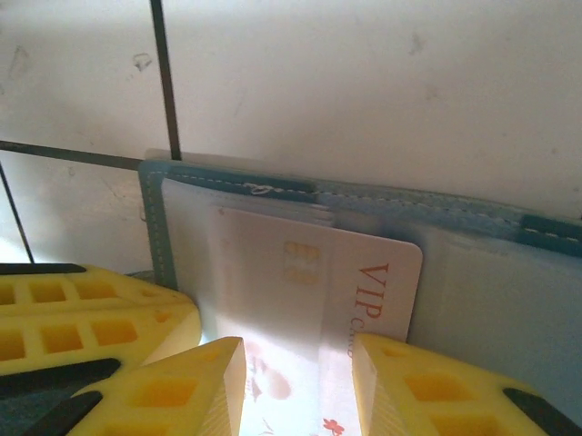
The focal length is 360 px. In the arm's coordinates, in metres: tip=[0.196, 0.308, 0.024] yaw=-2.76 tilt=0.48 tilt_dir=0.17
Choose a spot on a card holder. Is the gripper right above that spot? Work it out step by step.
Card holder: at (497, 303)
Spot straight below the gripper: (311, 335)
Error right in the picture ≈ 0.043 m
Error up in the picture ≈ 0.021 m
Picture right, in the arm's axes = (cos(yaw), sin(yaw)) = (cos(-2.76), sin(-2.76)) = (-0.928, -0.372)
Picture up, in the arm's axes = (-sin(yaw), cos(yaw)) = (0.372, -0.928)
Move = error right * picture right + error up * picture up = 0.043 * (-0.928, -0.372) + 0.021 * (0.372, -0.928) = (-0.032, -0.035) m
Goal = tip + move = (0.196, 0.308) + (-0.032, -0.035) = (0.164, 0.273) m
Distance to move = sqrt((-0.032)^2 + (-0.035)^2) = 0.047 m
Lined up (within 0.02 m)? 0.047 >= 0.02, so no
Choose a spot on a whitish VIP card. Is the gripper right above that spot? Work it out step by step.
Whitish VIP card: at (300, 285)
Spot straight below the gripper: (311, 335)
Error right in the picture ≈ -0.003 m
Error up in the picture ≈ 0.015 m
Picture right, in the arm's axes = (cos(yaw), sin(yaw)) = (cos(-2.76), sin(-2.76)) = (-0.928, -0.372)
Picture up, in the arm's axes = (-sin(yaw), cos(yaw)) = (0.372, -0.928)
Move = error right * picture right + error up * picture up = -0.003 * (-0.928, -0.372) + 0.015 * (0.372, -0.928) = (0.008, -0.013) m
Goal = tip + move = (0.196, 0.308) + (0.008, -0.013) = (0.204, 0.295) m
Distance to move = sqrt(0.008^2 + (-0.013)^2) = 0.015 m
Lined up (within 0.02 m)? 0.015 < 0.02, so yes
